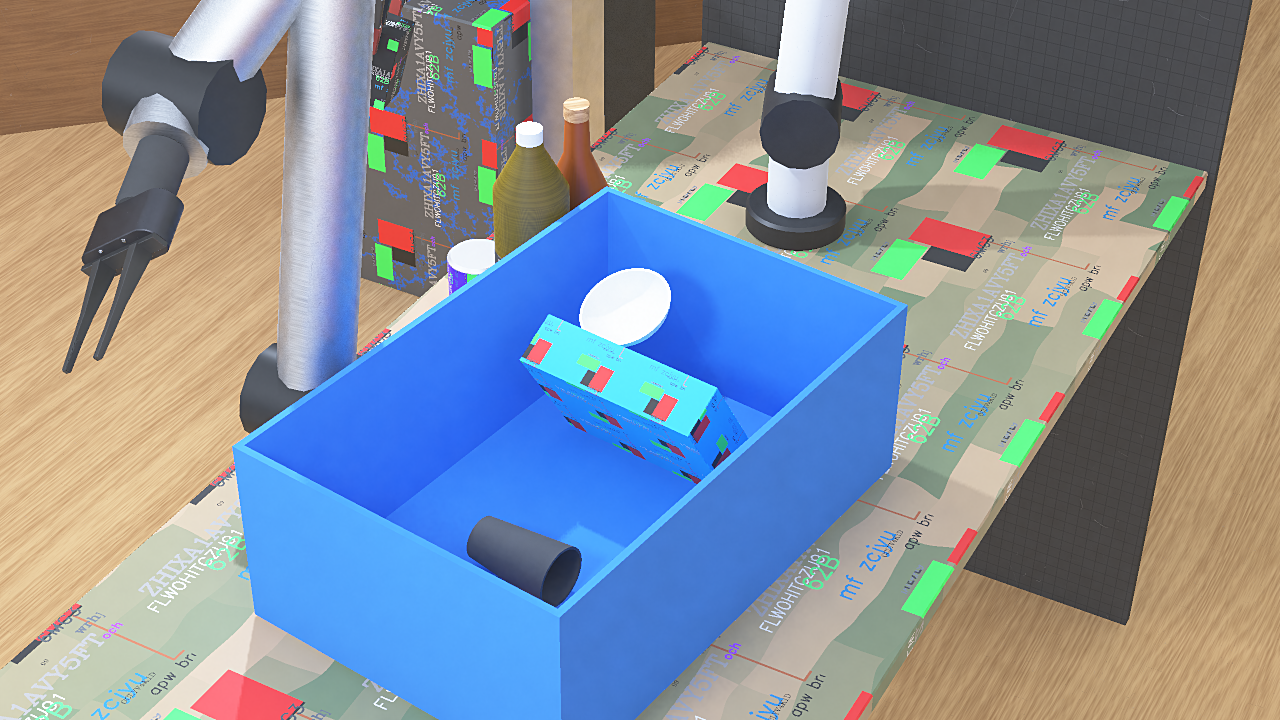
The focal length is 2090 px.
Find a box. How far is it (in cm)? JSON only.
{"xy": [633, 400], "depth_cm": 219.2}
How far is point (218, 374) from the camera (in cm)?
390.0
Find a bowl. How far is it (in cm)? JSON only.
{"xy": [626, 306], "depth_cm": 232.1}
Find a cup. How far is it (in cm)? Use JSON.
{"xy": [526, 559], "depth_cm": 212.4}
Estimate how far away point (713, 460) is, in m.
2.222
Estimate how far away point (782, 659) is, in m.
2.103
